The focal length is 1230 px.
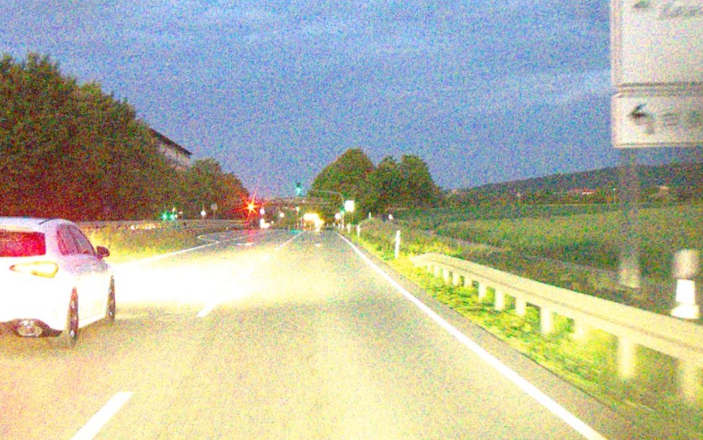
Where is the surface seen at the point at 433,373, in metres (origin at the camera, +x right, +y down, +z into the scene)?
(0.81, 1.43, 12.02)

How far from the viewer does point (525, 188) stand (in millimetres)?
14816

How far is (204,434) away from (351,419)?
1.16m

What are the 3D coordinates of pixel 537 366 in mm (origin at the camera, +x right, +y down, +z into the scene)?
(1914, 1440, 12698)

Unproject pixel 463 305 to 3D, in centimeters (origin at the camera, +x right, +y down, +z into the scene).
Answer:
(189, 137, 2081)

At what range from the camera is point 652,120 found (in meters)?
14.5

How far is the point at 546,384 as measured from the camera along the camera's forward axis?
1131 cm

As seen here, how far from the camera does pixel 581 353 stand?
46.0ft

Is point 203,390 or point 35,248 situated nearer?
point 203,390

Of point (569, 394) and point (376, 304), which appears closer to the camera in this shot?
point (569, 394)

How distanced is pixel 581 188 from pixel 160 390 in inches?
247

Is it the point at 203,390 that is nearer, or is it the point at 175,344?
the point at 203,390

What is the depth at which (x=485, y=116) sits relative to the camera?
1483 centimetres

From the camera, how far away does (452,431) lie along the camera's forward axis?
348 inches

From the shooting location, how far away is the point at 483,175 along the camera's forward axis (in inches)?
583

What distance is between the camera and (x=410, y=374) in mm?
11953

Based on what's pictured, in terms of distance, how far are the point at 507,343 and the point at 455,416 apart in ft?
18.6

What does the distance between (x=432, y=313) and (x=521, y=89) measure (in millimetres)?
5683

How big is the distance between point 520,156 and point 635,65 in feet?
5.48

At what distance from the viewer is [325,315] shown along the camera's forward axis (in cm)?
1869

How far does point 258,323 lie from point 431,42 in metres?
4.76

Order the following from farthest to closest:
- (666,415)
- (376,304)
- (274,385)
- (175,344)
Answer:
(376,304) > (175,344) > (274,385) > (666,415)

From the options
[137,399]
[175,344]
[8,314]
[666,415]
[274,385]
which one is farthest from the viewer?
[175,344]
